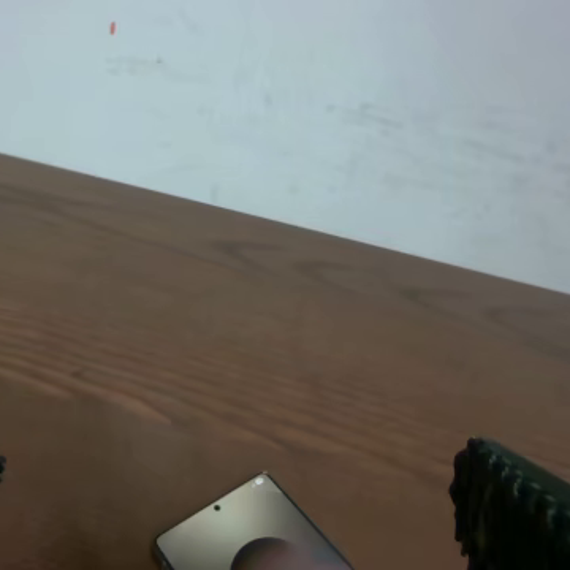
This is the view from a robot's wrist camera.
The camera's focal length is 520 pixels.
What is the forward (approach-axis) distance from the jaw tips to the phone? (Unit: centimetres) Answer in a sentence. To be level with the phone, the gripper must still advance 10.4 centimeters.
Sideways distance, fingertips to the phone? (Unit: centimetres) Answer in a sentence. To line the gripper up with the phone, it needs to move 1.3 centimeters right.
